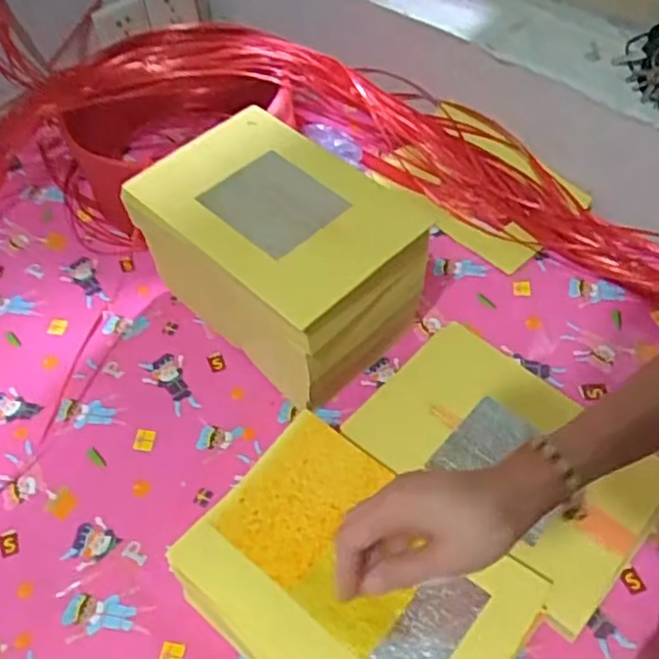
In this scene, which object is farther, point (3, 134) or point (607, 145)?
point (3, 134)

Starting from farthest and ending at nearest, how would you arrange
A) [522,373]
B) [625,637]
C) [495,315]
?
[495,315] > [522,373] > [625,637]

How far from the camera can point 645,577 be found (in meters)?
0.547

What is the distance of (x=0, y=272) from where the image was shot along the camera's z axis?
77.8 centimetres

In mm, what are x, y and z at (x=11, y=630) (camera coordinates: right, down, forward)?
(-258, 244, 542)

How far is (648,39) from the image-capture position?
26.91 inches

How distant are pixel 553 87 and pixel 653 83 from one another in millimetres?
100

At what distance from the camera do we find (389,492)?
0.402 m

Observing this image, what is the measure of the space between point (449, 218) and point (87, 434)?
0.459 metres

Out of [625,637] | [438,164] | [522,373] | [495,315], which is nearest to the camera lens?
[625,637]

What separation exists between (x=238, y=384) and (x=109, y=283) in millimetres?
210

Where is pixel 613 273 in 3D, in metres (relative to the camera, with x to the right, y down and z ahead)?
(0.305, -0.060, 0.717)

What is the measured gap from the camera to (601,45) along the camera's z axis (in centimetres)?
74.3

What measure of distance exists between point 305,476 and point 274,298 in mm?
141

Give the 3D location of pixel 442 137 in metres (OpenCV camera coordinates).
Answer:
(0.145, -0.246, 0.856)

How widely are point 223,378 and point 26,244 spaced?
1.066 feet

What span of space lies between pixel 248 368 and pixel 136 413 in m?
0.119

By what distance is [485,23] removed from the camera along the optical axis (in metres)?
0.800

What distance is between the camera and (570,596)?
49.1 centimetres

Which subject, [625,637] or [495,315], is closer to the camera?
[625,637]

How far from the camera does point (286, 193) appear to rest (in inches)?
23.16

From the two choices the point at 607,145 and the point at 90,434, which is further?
the point at 607,145

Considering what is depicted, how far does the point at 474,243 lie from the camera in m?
0.763
